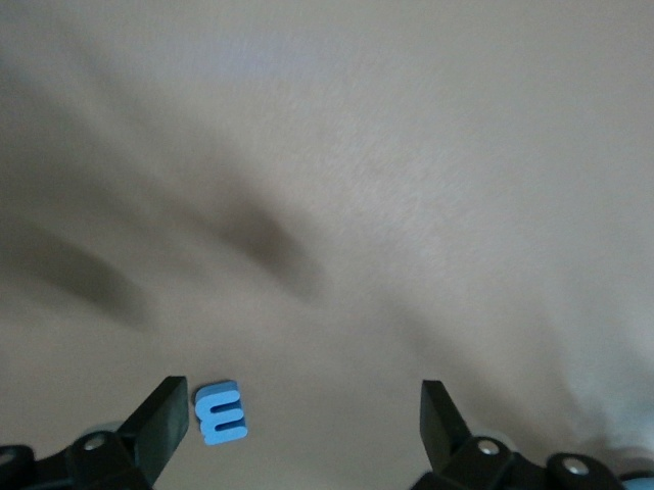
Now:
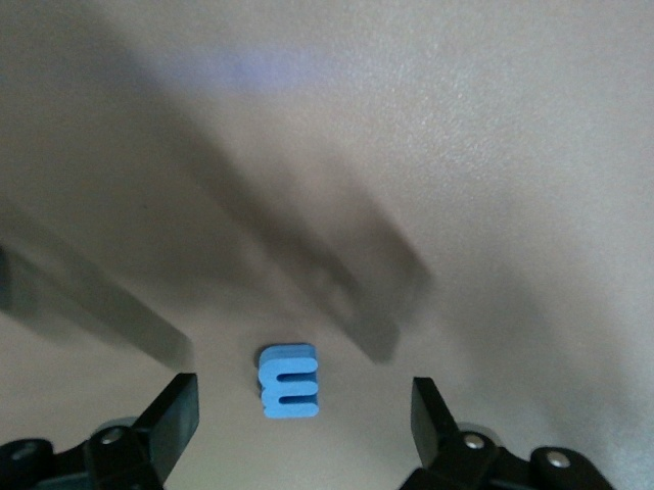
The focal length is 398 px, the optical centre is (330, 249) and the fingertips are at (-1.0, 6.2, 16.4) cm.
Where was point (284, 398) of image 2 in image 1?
[219, 425]
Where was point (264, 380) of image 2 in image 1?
[200, 414]
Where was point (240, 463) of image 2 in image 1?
out of view
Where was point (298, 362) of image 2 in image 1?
[225, 395]
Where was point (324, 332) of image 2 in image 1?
[241, 369]
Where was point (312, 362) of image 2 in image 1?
[235, 393]
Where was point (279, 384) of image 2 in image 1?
[213, 415]
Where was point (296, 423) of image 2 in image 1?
[231, 445]
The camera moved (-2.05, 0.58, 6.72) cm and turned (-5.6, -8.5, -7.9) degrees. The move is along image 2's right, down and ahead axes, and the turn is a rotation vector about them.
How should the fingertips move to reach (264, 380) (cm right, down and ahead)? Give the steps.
Match in image 1: (200, 414)
Lens distortion: small
Corrected for the turn = (200, 414) rotated by (5.6, 8.5, 7.9) degrees = (249, 351)
Disparity in y = 351 - 380 = -29 px
Pixels from centre = 351 - 249 = 102 px
Depth = (focal length × move down - pixels from centre × move ahead) / disparity = (398 × 0.58 - 102 × 6.72) / (-29) = (230.84 - 685.44) / (-29) = -454.6 / (-29) = 15.7 cm
Right of the camera = (x - centre x) × depth / focal length = (264 - 330) × 15.7 / 398 = -2.6 cm
Down from the camera = (y - centre y) × depth / focal length = (380 - 249) × 15.7 / 398 = 5.2 cm
Offset = (right, down, depth) - fingertips = (-2.6, 5.2, 15.7) - (-1.0, 6.2, 16.4) = (-1.6, -1.0, -0.7) cm
Between the fingers? maybe
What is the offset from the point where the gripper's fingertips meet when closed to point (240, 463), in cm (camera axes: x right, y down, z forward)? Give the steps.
Match in image 1: out of view, so can't triangulate
Estimated depth ≈ 20.1 cm
Right of the camera ≈ -4.6 cm
Down from the camera ≈ 11.0 cm
Offset = (right, down, depth) - fingertips = (-4.6, 11.0, 20.1) - (-1.0, 6.2, 16.4) = (-3.6, 4.8, 3.7) cm
Between the fingers? no
